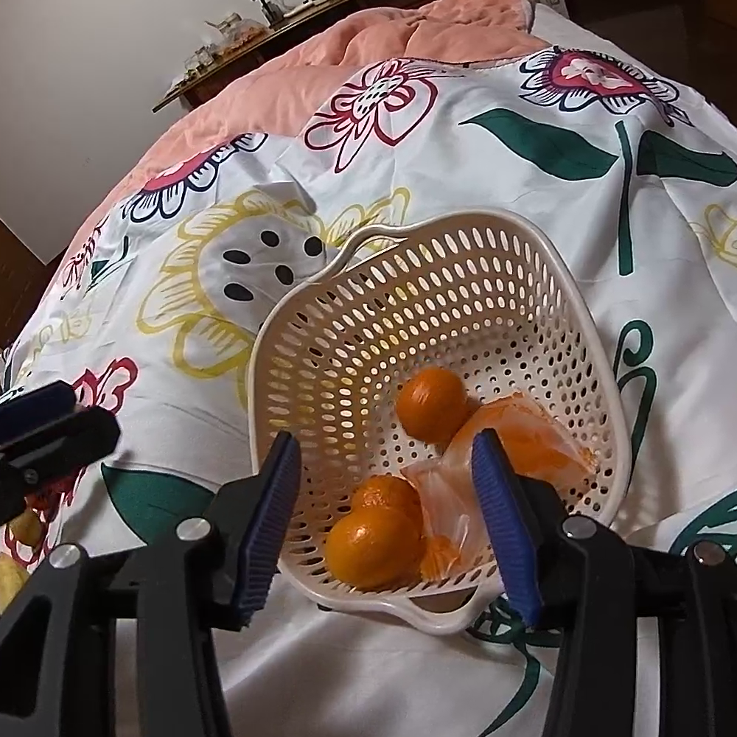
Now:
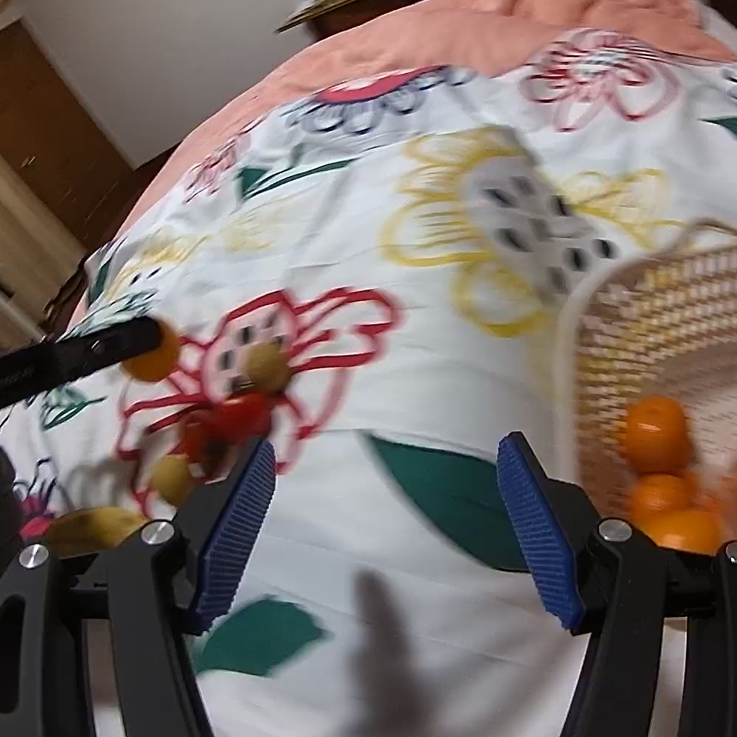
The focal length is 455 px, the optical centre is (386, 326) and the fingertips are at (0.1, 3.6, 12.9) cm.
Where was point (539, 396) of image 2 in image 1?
[235, 421]
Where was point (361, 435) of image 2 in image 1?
[102, 467]
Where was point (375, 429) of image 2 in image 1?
[106, 461]
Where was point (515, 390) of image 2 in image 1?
[207, 419]
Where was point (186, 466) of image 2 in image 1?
[35, 516]
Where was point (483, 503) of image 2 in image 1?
[166, 508]
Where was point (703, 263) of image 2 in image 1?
[372, 272]
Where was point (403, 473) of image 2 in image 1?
[117, 491]
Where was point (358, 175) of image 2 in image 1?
[141, 262]
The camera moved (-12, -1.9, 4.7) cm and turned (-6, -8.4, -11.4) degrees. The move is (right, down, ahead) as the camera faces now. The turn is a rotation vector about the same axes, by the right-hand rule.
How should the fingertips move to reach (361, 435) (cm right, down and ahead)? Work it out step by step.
In image 1: (102, 467)
Lens distortion: too large to triangulate
Depth by eye ≈ 17.8 cm
Right of the camera = (x − centre x) × depth / focal length = (361 − 386) × 17.8 / 455 = -1.0 cm
Down from the camera = (y − centre y) × depth / focal length = (435 − 326) × 17.8 / 455 = 4.3 cm
Offset = (right, down, depth) − fingertips = (-1.0, 4.3, 17.8) − (0.1, 3.6, 12.9) = (-1.1, 0.7, 4.9) cm
Would the fingertips close on that exact spot? no
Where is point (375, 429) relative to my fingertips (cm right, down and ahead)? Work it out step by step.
In image 1: (106, 461)
Lens distortion: too large to triangulate
Depth by eye ≈ 17.7 cm
Right of the camera = (x − centre x) × depth / focal length = (375 − 386) × 17.7 / 455 = -0.4 cm
Down from the camera = (y − centre y) × depth / focal length = (429 − 326) × 17.7 / 455 = 4.0 cm
Offset = (right, down, depth) − fingertips = (-0.4, 4.0, 17.7) − (0.1, 3.6, 12.9) = (-0.5, 0.4, 4.8) cm
Would the fingertips close on that exact spot? no
